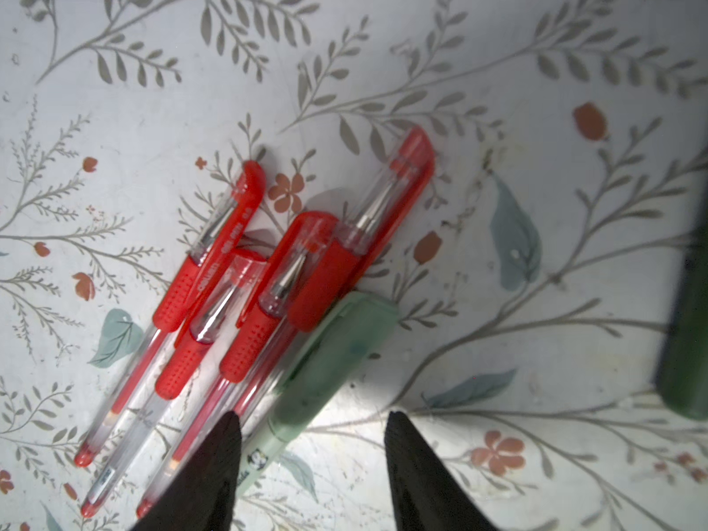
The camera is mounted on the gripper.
Depth comparison between the surface at [278, 145] and the surface at [71, 437]: which is farther?
A. the surface at [278, 145]
B. the surface at [71, 437]
B.

Would the surface at [159, 487] be farther from the viewpoint than the surface at [556, 84]?
A. No
B. Yes
B.

Please estimate how far the surface at [278, 145] lies from the pale green pen at [334, 353].
A. 66 mm
B. 34 mm
A.

Estimate the camera's range to the surface at [71, 86].
A. 54 mm
B. 97 mm
B.

Looking at this photo, what's the depth of the pale green pen at [334, 353]?
A. 183 mm
B. 96 mm
B.

Give me the range from the camera to the surface at [430, 289].
A. 46 mm
B. 210 mm
C. 98 mm
D. 448 mm
C.

Quick one: depth of the surface at [376, 297]?
A. 46 mm
B. 32 mm
C. 67 mm
D. 97 mm
D.

